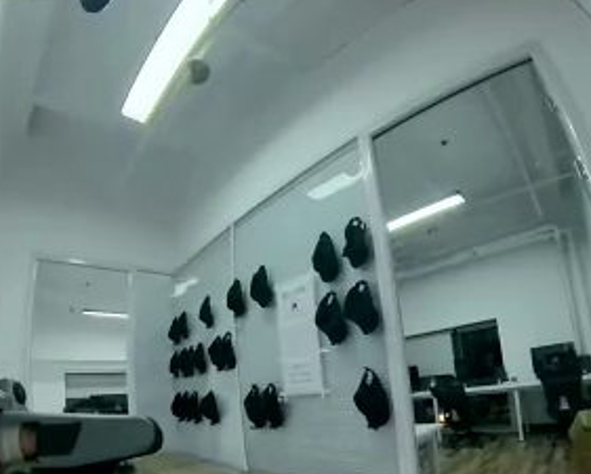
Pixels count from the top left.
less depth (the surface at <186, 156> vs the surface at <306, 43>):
surface at <306, 43>
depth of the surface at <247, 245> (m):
2.4
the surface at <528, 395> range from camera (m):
3.0
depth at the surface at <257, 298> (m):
2.0
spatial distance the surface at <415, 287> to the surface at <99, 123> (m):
4.6
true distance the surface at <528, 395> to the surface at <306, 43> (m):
4.4
